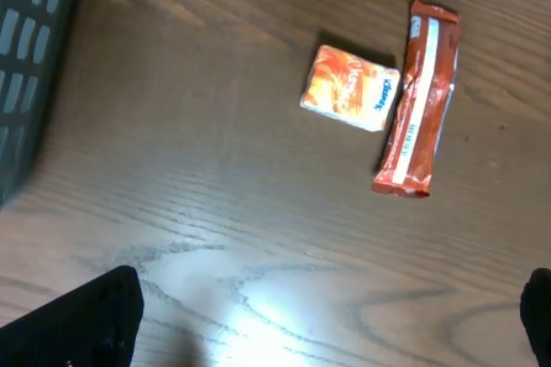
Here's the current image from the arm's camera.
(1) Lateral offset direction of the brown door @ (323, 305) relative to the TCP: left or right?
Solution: no brown door visible
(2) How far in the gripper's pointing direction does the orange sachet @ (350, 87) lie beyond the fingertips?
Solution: about 25.1 cm
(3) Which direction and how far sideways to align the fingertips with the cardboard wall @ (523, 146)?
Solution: not visible
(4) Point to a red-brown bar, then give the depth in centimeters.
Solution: (419, 100), 34.6 cm
